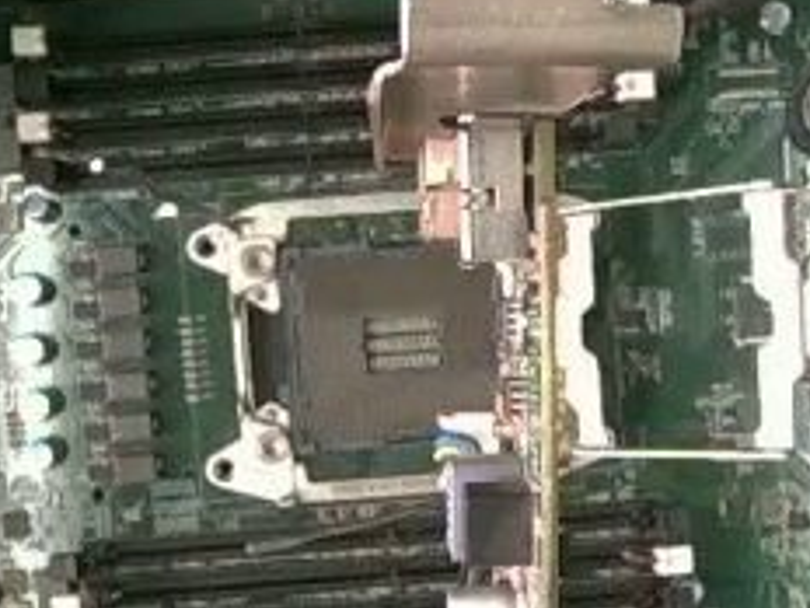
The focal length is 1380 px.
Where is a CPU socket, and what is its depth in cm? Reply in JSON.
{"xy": [357, 326], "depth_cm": 34.4}
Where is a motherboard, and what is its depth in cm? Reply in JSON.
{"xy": [158, 379], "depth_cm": 34.5}
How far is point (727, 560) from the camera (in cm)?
35.2
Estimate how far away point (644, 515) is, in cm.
34.6
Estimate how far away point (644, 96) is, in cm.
32.7
